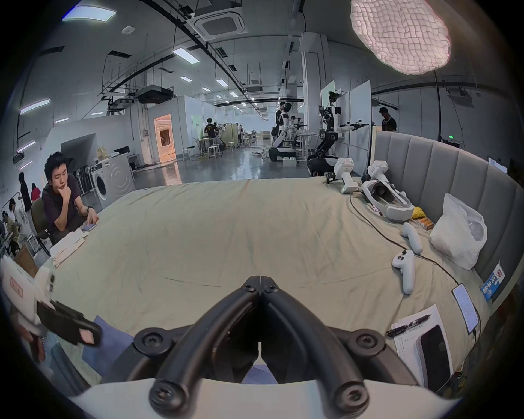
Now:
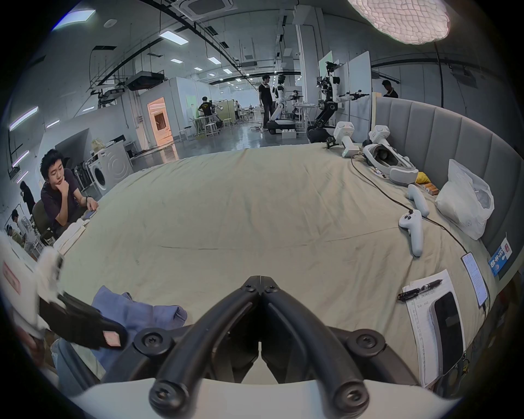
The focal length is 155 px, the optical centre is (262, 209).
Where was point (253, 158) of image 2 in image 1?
[256, 191]
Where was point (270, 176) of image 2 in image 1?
[272, 213]
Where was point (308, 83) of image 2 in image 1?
[310, 111]
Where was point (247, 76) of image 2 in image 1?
[252, 101]
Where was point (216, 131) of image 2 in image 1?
[218, 153]
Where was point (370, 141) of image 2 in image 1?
[369, 177]
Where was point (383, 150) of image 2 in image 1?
[381, 187]
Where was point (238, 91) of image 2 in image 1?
[243, 115]
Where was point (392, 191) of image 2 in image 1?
[388, 229]
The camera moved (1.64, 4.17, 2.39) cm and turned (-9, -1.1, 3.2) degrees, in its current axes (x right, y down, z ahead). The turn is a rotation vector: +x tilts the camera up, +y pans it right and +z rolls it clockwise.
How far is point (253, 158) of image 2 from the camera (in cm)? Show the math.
Same point in image 1: (256, 191)
Lens distortion: small
Without the rotation = (256, 191) rotated by (9, 1.1, -3.2) degrees = (257, 166)
Shift in y = 166 - 158 = 8 px, too small to triangulate
Depth by eye: about 74.7 cm
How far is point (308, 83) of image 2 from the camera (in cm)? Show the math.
Same point in image 1: (310, 111)
Lens distortion: too large to triangulate
Depth by eye: about 398.6 cm
